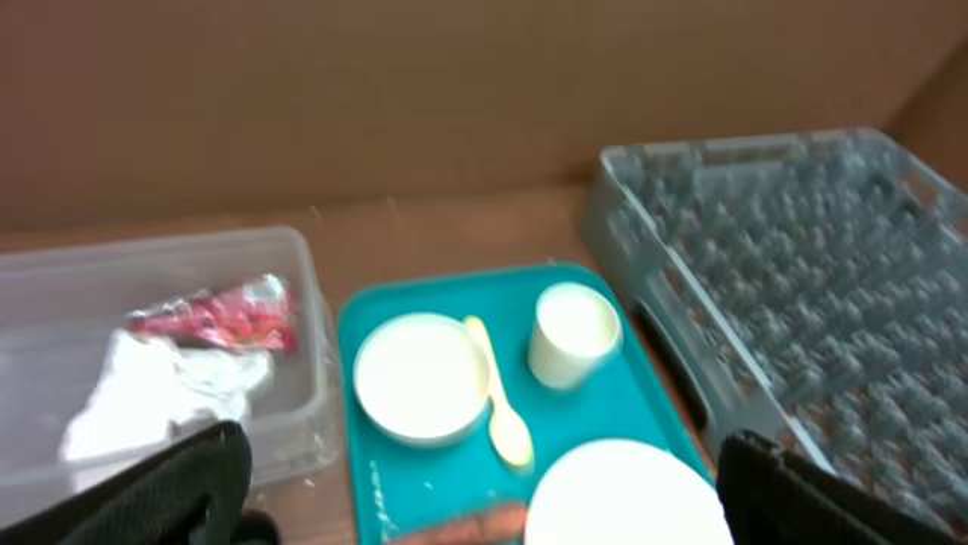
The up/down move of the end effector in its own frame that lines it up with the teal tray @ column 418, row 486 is 27 cm down.
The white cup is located 38 cm from the end effector's fingertips.
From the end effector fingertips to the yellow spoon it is 36 cm.
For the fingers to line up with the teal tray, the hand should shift 6 cm to the left.
